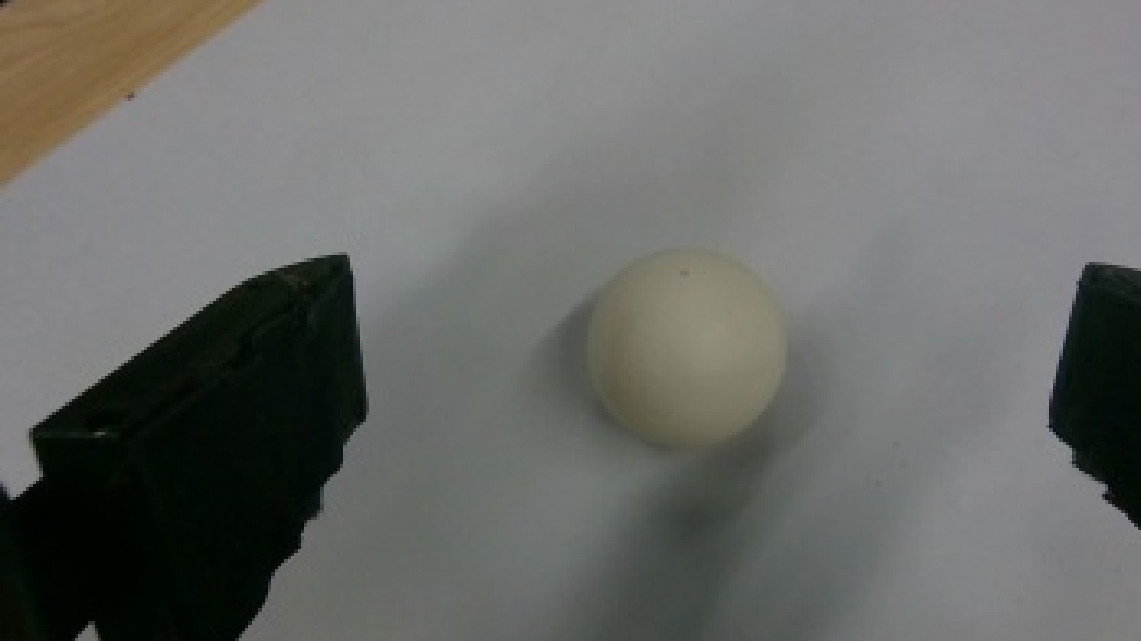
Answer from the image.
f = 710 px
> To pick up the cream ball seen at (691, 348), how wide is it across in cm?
3.8 cm.
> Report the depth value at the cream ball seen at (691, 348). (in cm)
12.8 cm.
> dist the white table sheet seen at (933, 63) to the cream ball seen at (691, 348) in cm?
12.0 cm.
